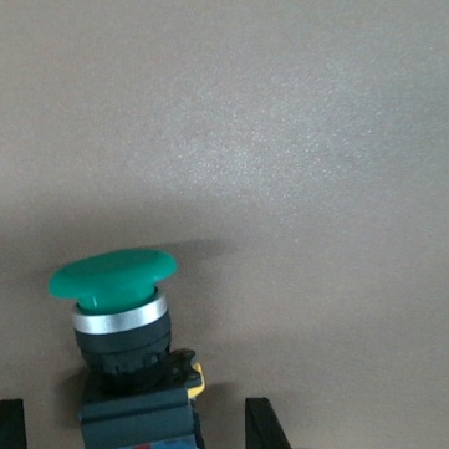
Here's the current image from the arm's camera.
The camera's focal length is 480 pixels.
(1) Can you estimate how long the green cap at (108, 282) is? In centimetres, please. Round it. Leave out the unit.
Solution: 4
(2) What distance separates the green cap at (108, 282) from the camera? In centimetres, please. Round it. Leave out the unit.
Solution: 14
